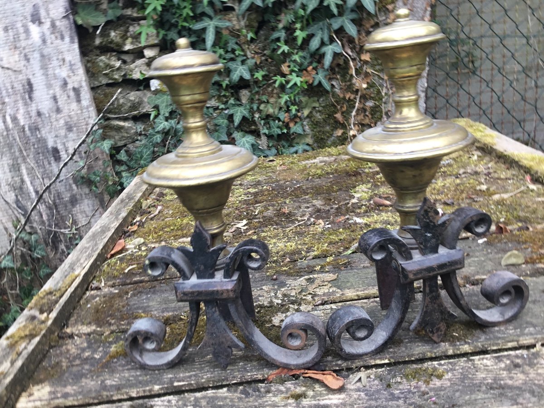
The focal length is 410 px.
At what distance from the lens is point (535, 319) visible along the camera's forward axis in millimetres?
997

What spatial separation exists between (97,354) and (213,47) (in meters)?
2.80

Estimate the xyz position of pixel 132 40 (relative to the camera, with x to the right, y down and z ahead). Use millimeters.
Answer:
(-1103, -1289, 3234)

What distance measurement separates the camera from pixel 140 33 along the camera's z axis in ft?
10.5

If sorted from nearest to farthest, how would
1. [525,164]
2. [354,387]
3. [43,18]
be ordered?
1. [354,387]
2. [525,164]
3. [43,18]

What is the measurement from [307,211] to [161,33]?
7.10ft

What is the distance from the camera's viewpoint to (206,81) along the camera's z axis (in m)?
0.94

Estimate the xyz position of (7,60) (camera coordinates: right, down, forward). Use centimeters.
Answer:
(-188, -102, 292)

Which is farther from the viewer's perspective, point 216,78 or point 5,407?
point 216,78

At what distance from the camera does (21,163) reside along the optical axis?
3088 millimetres

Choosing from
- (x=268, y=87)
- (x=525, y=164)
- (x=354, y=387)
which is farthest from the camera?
(x=268, y=87)

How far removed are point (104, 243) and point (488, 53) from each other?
12.8 ft

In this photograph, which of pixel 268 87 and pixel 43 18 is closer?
pixel 43 18

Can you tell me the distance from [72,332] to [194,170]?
675 millimetres

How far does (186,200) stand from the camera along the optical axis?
38.3 inches

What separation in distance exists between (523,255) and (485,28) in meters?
3.34

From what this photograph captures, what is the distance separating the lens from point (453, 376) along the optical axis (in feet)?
2.90

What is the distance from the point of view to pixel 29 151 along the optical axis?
10.1 feet

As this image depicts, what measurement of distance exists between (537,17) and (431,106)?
1.22 metres

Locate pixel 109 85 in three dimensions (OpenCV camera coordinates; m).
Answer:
(-1.30, -0.95, 3.29)

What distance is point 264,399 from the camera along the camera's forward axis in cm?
89

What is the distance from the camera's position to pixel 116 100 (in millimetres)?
3314

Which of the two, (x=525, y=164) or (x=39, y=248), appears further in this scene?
(x=39, y=248)
